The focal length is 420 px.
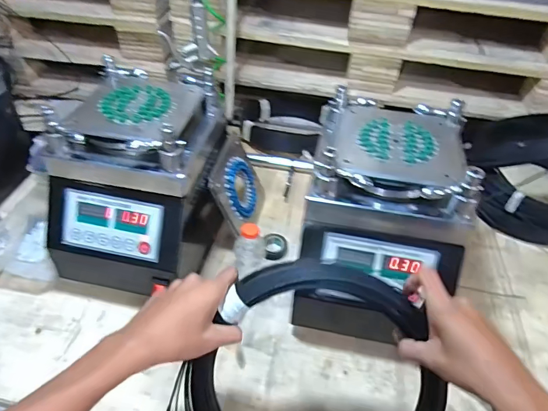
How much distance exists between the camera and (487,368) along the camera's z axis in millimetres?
386

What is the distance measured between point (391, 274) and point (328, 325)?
14.2 cm

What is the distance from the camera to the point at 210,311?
44.9 cm

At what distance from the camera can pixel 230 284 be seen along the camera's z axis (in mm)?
481

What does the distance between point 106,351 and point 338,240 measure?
32.3 centimetres

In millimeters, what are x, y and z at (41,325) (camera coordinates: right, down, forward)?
(-373, 192, 675)

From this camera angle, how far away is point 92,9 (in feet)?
4.10

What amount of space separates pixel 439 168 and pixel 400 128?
9.2 centimetres

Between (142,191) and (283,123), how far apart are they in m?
0.67

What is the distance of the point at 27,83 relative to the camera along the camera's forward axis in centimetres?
130.5

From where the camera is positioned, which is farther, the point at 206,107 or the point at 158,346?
the point at 206,107

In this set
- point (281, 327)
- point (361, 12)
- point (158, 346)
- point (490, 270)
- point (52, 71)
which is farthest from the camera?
point (52, 71)

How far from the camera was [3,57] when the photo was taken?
3.861ft

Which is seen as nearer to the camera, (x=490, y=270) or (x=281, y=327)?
(x=281, y=327)

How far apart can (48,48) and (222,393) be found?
1123mm

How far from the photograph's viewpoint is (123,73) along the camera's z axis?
2.407ft

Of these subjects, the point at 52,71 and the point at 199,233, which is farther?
the point at 52,71

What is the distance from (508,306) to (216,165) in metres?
0.56

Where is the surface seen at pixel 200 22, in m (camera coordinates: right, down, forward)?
(-0.123, -0.303, 0.699)

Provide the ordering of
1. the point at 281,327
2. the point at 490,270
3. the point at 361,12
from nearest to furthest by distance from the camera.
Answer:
the point at 281,327 → the point at 490,270 → the point at 361,12

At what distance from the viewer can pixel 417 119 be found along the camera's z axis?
0.64 m

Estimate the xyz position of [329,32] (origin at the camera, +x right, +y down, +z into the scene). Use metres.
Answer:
(0.134, -0.420, 1.023)

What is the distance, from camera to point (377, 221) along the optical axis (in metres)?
0.58
